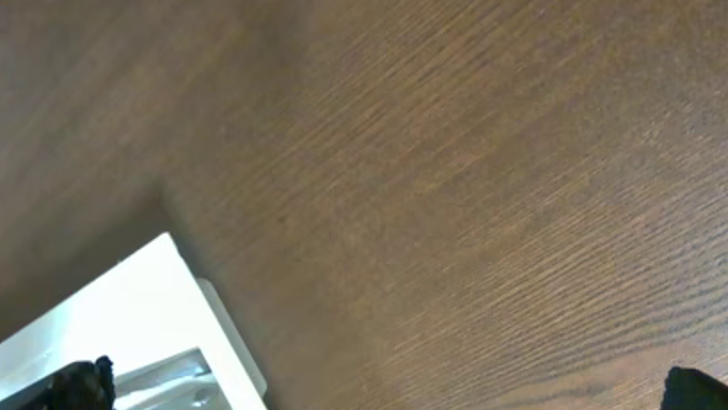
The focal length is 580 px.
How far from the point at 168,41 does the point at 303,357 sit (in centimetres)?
21.1

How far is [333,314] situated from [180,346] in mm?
99

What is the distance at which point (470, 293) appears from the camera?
1.021 ft

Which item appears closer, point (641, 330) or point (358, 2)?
point (641, 330)

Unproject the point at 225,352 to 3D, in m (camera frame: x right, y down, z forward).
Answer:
(-0.074, 0.078, 0.314)

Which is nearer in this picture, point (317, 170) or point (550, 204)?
point (550, 204)

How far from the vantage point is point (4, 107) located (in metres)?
0.41

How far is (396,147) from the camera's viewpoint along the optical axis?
31.5 cm

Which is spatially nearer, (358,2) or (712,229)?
(712,229)

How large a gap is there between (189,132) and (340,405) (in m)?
0.19

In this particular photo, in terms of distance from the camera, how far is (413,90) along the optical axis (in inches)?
12.12

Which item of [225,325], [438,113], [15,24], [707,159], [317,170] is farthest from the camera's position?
[15,24]

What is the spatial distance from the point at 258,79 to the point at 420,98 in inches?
3.90

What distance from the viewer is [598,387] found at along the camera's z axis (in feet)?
0.97

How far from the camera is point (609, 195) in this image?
281mm

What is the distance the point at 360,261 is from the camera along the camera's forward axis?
33.1 centimetres

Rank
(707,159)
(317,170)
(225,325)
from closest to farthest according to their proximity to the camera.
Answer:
(707,159) → (317,170) → (225,325)

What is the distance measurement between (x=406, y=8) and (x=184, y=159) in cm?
16.7

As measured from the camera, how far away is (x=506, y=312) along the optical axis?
0.31 metres

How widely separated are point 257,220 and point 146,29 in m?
0.14

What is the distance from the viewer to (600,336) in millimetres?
291

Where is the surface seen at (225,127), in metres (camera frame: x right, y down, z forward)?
(-0.084, -0.047, 0.351)

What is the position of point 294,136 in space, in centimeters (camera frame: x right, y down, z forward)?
(-4.0, -4.0, 33.6)
